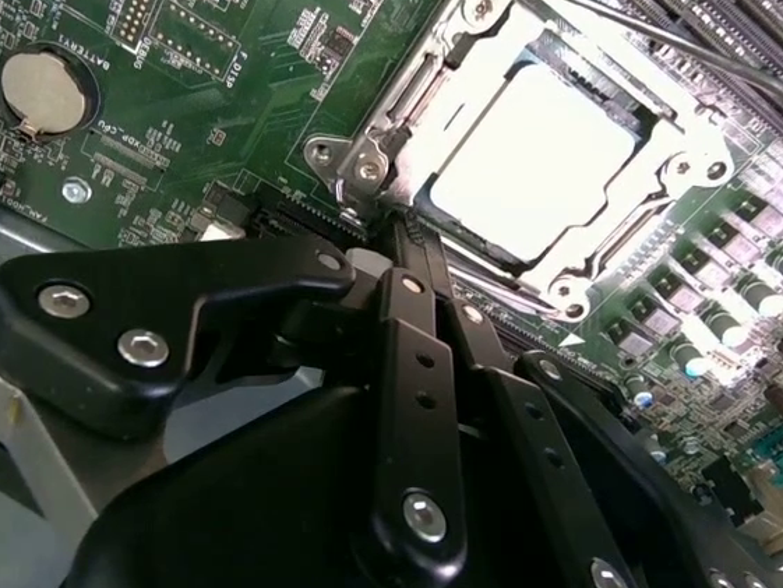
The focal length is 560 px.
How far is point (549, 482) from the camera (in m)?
0.08
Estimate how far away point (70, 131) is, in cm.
14.3
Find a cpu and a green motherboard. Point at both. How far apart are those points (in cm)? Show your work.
Cpu: at (535, 173), depth: about 14.6 cm
Green motherboard: at (201, 77), depth: about 14.1 cm
Offset across the image: about 9.0 cm
Depth offset = 14.6 - 14.1 = 0.5 cm
Total distance = sqrt(offset across the image^2 + depth offset^2) = sqrt(9.0^2 + 0.5^2) = 9.0 cm
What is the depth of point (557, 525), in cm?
7.2
